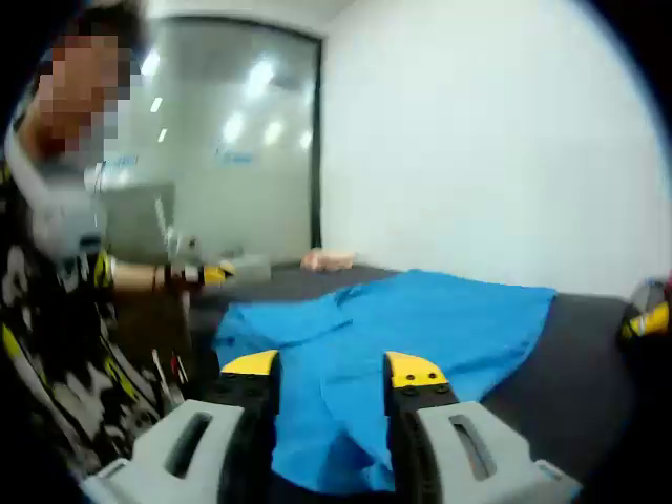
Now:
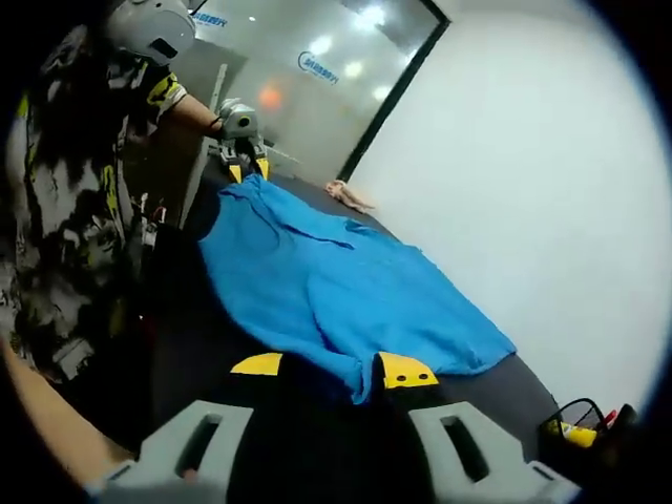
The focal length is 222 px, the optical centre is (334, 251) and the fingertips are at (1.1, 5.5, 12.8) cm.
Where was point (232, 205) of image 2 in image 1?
[227, 354]
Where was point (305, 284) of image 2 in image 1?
[321, 397]
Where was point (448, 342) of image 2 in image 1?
[484, 360]
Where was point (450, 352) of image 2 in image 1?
[490, 366]
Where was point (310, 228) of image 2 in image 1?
[304, 331]
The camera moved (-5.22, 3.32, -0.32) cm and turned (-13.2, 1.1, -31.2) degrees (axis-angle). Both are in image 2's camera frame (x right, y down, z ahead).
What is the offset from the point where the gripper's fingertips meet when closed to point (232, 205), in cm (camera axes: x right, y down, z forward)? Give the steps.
In image 1: (227, 354)
Lens distortion: too large to triangulate
Depth ≈ 26.3 cm
Right of the camera ≈ -13.3 cm
Down from the camera ≈ -6.1 cm
From the fingertips = (right, down, depth) - fingertips = (-13.3, -6.1, 26.3) - (1.1, 5.5, 12.8) = (-14.4, -11.6, 13.5) cm
Would closing now pinch that exact spot? no
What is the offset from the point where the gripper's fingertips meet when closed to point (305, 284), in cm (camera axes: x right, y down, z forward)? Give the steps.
In image 1: (321, 397)
Lens distortion: too large to triangulate
Depth ≈ 20.1 cm
Right of the camera = (x - centre x) × depth / focal length = (305 - 334) × 20.1 / 222 = -2.6 cm
Down from the camera = (y - centre y) × depth / focal length = (284 - 251) × 20.1 / 222 = 3.0 cm
From the fingertips = (right, down, depth) - fingertips = (-2.6, 3.0, 20.1) - (1.1, 5.5, 12.8) = (-3.7, -2.5, 7.3) cm
Would closing now pinch that exact spot? no
